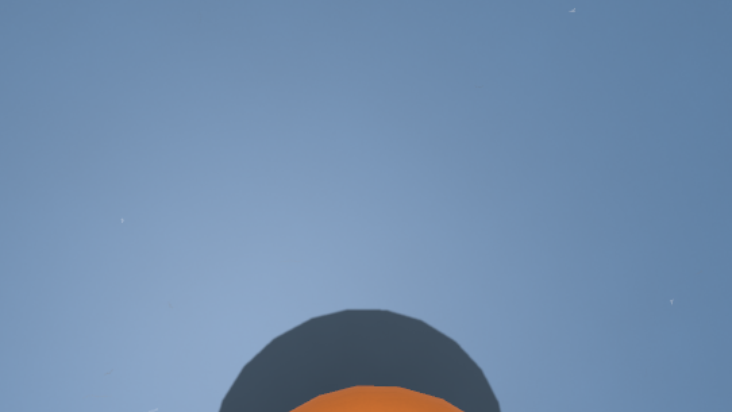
Operator: From where this photo was taken, how far away is point 50,400?
Robot: I'd estimate 25 cm.
Operator: Looking at this photo, what's the depth of point 621,364?
Robot: 27 cm from the camera.
Operator: How much distance lies between point 621,364 and point 628,103, point to point?
Robot: Somewhere around 7 cm.
Operator: So how far away from us is point 327,172 in this picture?
Robot: It's about 26 cm away.
Operator: how far is point 327,172 from point 84,293 in real life
Robot: Somewhere around 7 cm.
Operator: I want to know how far point 84,293 is from the camera.
Robot: Its depth is about 25 cm.
Operator: camera to point 516,81 distance pls
Robot: Its depth is about 26 cm.
